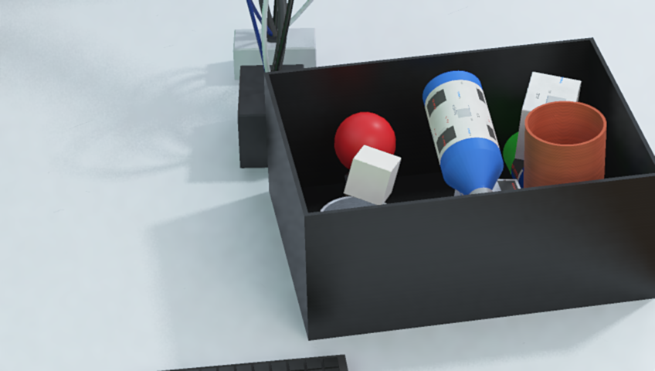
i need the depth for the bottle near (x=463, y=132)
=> Roughly 2.59 meters.
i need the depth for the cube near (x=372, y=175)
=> Roughly 2.57 meters.
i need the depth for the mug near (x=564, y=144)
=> Roughly 2.62 meters.
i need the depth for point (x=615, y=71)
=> Roughly 3.02 meters.
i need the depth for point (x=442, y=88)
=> Roughly 2.65 meters.
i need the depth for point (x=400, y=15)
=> Roughly 3.15 meters.
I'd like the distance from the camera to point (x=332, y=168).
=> I'd say 2.80 meters.
